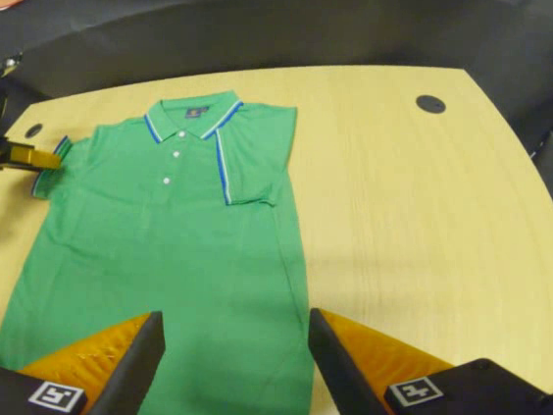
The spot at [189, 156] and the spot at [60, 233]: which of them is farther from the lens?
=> The spot at [189, 156] is further away.
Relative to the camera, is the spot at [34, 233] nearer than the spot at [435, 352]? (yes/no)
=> no
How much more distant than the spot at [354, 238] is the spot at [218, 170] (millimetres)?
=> Close to 81 mm.
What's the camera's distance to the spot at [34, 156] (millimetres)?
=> It's roughly 369 mm from the lens.
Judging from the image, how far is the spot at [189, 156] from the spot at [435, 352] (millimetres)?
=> Just about 422 mm.
